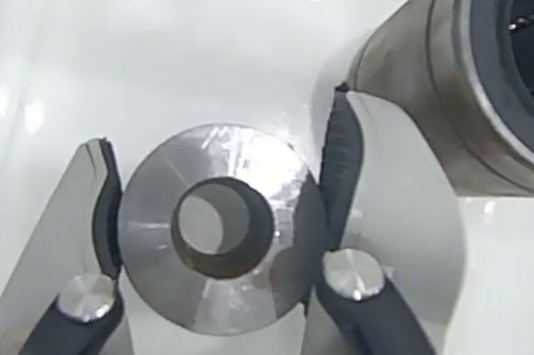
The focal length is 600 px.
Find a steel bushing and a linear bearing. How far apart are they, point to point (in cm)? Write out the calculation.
Steel bushing: at (161, 258), depth ≈ 10.6 cm
Linear bearing: at (423, 94), depth ≈ 10.7 cm
Gap in the image plane ≈ 5.5 cm
Depth gap = 10.7 − 10.6 = 0.1 cm
Distance = √(gap in the image plane² + depth gap²) = √(5.5² + 0.1²) = 5.5 cm
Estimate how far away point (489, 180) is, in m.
0.10
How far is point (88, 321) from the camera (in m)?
0.08
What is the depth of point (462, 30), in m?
0.09
